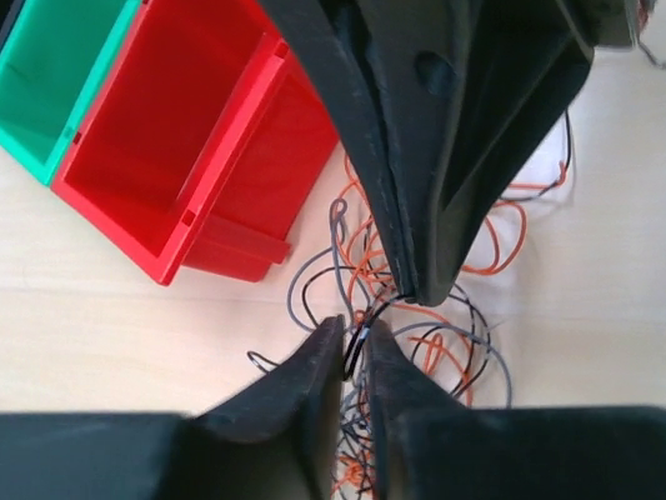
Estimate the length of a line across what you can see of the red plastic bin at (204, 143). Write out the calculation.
True size ≈ 13.1 cm
Edges: (105, 83), (311, 186)
Size in pixels = √((311 - 105)² + (186 - 83)²) = 230 px
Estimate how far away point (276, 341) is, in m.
0.291
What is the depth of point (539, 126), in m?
0.130
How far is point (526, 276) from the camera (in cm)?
23.6
